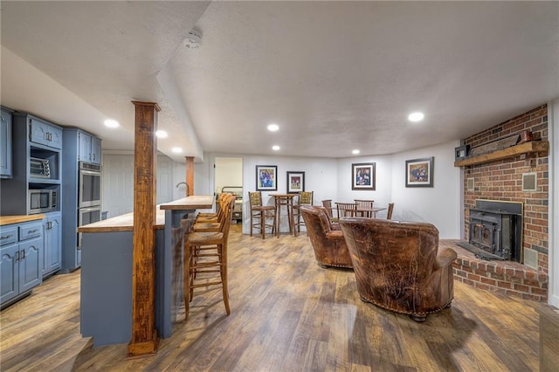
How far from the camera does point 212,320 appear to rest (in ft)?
6.91

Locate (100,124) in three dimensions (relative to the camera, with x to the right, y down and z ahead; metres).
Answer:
(-2.50, -0.86, 3.18)

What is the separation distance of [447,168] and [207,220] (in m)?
4.47

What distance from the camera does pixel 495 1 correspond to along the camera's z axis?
1.06 m

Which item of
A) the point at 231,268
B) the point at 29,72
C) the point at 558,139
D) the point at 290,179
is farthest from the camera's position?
the point at 290,179

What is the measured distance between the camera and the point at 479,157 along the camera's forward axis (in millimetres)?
3371

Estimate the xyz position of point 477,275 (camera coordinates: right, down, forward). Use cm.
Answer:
(245, 111, 281)

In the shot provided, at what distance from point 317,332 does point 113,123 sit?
3.53 metres

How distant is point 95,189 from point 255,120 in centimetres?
296

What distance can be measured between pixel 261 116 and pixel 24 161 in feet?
9.30

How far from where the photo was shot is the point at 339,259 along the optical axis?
133 inches

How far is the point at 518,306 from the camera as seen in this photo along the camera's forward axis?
7.76 feet

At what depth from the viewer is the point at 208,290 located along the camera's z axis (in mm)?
2730

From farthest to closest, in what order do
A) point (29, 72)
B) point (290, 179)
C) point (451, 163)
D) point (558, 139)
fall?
1. point (290, 179)
2. point (451, 163)
3. point (558, 139)
4. point (29, 72)

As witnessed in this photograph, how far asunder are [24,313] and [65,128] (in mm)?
2380

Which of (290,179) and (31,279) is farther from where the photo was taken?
(290,179)

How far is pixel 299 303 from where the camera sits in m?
2.42

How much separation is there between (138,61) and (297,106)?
158cm

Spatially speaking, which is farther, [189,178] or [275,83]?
[189,178]

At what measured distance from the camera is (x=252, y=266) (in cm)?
352

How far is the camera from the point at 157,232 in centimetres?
188

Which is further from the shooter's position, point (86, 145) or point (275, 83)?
point (86, 145)

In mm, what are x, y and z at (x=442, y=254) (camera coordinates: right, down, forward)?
(1627, 685, 2262)
